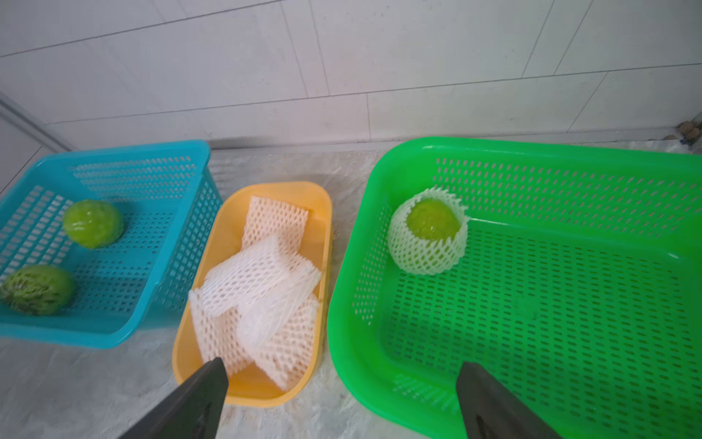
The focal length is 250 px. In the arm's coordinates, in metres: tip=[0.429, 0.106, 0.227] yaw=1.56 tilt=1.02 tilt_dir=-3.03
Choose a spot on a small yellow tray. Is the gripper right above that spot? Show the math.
Small yellow tray: pixel (252, 389)
Spot straight below the gripper: (370, 384)
Error right in the picture ≈ -0.135 m
Error up in the picture ≈ -0.003 m
Picture right, in the arm's axes = (cos(yaw), sin(yaw)) = (cos(1.56), sin(1.56)) = (0.011, 1.000)
Picture up, in the arm's axes = (-sin(yaw), cos(yaw)) = (-1.000, 0.011)
Move = error right × picture right + error up × picture up = -0.135 × (0.011, 1.000) + (-0.003) × (-1.000, 0.011) = (0.002, -0.135) m
Goal = tip + move = (0.429, 0.106) + (0.002, -0.135) = (0.431, -0.029) m
Distance to move = √(0.002² + (-0.135)²) = 0.135 m
Lined up (within 0.02 m)? 0.135 ≥ 0.02, so no
